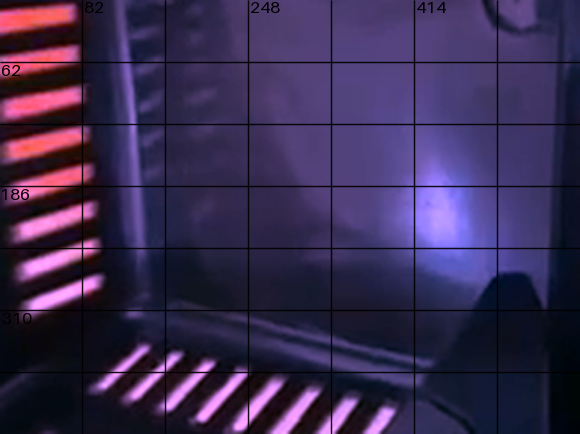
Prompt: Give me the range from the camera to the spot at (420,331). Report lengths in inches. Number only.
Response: 6.3

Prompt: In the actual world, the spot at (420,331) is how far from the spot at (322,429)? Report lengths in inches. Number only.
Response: 0.9

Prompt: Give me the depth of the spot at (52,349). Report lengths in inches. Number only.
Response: 6.8

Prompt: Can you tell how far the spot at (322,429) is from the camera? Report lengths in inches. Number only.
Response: 6.1

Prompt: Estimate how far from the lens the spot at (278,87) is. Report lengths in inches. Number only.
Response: 6.2

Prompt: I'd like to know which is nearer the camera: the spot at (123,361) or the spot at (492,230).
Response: spot at (492,230)

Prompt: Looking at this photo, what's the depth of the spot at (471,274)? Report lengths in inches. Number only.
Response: 6.0

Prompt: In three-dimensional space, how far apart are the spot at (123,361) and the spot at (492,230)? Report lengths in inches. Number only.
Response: 2.7

